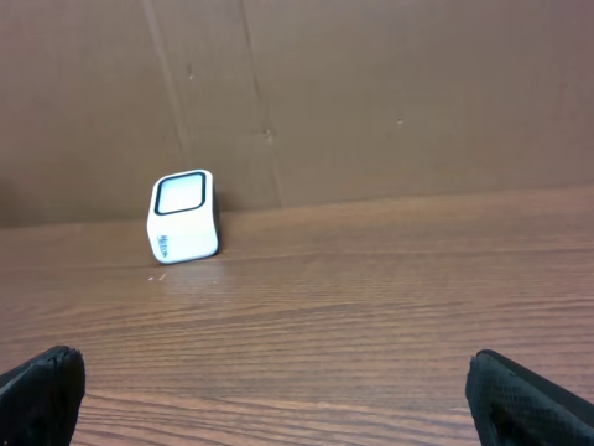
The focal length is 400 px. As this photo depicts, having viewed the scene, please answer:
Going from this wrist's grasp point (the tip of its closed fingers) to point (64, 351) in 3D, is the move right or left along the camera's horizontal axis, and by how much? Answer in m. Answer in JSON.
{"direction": "left", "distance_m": 0.047}

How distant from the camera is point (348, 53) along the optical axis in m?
0.531

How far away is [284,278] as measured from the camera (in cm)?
46.4

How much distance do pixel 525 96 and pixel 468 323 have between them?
32.6 centimetres

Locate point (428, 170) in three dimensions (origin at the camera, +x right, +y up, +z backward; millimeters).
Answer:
(187, 75, -582)

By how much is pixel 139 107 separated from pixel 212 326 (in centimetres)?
39.8

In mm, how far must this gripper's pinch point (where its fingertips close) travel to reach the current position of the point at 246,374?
267

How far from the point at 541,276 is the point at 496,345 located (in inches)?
4.37

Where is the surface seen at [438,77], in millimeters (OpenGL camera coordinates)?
(182, 188, -525)

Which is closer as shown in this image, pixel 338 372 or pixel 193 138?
pixel 338 372

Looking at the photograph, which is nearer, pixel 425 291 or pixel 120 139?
pixel 425 291

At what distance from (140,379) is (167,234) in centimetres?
20.8

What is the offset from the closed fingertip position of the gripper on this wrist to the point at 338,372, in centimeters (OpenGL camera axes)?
(3.8, -8.7, -23.3)

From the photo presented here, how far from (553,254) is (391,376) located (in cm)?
23.5

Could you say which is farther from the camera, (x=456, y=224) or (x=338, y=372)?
(x=456, y=224)

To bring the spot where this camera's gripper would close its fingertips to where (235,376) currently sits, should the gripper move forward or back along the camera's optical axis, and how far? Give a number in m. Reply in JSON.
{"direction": "forward", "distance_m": 0.247}

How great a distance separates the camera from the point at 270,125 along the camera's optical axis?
0.597 meters

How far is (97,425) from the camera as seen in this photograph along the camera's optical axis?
1.028 ft

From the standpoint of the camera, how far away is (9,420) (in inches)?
2.68

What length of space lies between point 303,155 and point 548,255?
0.338m

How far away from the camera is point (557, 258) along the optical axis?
420mm

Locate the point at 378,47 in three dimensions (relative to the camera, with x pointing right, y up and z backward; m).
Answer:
(0.104, 0.226, -0.522)

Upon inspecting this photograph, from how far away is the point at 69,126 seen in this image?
0.668 metres

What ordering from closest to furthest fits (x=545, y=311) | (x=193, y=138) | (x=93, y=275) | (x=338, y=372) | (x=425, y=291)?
(x=338, y=372) → (x=545, y=311) → (x=425, y=291) → (x=93, y=275) → (x=193, y=138)

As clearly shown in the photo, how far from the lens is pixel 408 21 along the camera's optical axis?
501 mm

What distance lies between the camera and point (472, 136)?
55.0 centimetres

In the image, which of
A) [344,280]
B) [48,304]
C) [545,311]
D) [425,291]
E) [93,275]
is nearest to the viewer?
[545,311]
